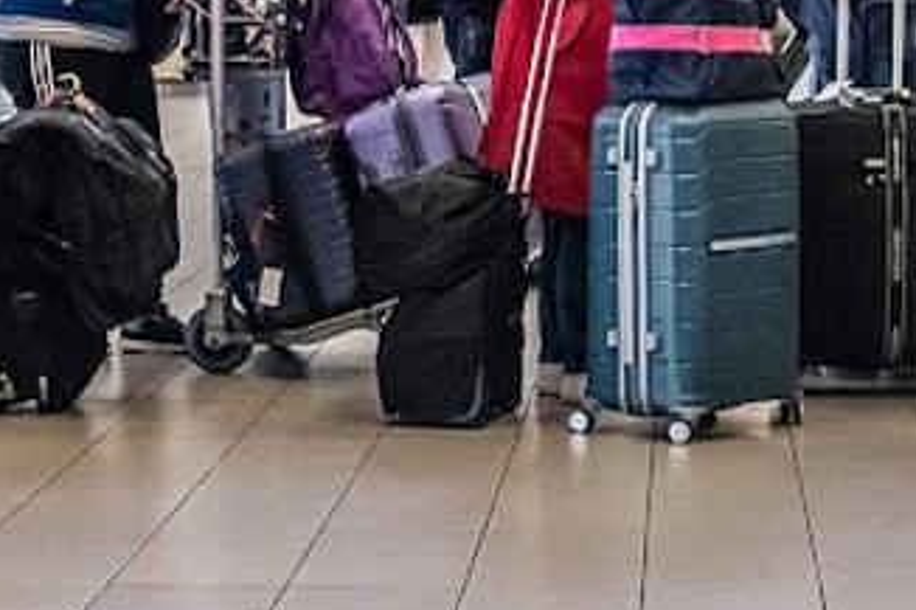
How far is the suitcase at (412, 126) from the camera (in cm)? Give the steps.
Edge pixels: (347, 143), (481, 105)
True size ≈ 34.7 cm
Size in the image = √((481 - 347)² + (143 - 105)²) = 139 px
Focal length ≈ 3080 px
Distance = focal length × true size / size in the image = 3080 × 34.7 / 139 = 768.9 cm
